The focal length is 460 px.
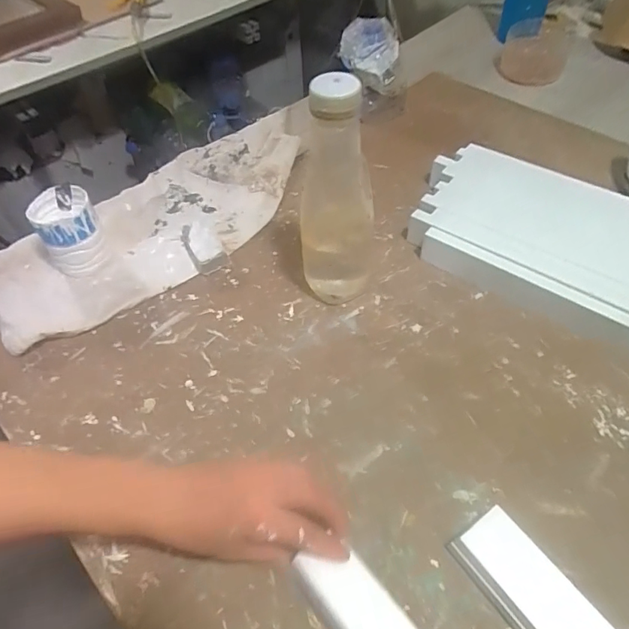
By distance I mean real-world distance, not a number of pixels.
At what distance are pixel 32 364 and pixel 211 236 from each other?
235 mm

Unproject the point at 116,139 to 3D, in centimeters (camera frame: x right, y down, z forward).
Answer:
(-62.7, -55.3, 146.2)

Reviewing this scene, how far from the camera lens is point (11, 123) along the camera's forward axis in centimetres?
124.9

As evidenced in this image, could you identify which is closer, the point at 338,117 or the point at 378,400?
the point at 338,117

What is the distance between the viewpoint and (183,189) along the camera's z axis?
64.7 centimetres

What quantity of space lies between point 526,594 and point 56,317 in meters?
0.49

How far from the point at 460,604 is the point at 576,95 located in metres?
0.80

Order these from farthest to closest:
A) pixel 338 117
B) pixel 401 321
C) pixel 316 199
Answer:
pixel 401 321 > pixel 316 199 > pixel 338 117

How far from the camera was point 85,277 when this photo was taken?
0.56 metres

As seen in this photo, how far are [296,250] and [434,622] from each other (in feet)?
1.28

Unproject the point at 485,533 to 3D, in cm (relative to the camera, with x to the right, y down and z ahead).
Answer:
(12.3, 15.8, 33.3)

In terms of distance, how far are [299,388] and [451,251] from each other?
0.784 feet

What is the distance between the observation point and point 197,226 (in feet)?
1.84

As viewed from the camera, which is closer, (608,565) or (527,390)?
(608,565)

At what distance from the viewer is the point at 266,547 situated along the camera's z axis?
32.0 cm

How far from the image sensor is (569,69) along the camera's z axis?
2.492ft

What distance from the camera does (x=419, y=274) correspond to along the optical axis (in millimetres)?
533

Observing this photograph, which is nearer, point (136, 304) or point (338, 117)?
point (338, 117)

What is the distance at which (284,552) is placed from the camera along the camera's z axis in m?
0.33

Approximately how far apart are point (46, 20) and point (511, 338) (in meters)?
1.32

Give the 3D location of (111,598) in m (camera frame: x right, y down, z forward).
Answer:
(-0.152, 0.212, 0.345)

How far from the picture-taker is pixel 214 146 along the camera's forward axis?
0.70 m

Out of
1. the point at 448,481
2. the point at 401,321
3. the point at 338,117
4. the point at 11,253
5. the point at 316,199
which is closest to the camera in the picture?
the point at 338,117
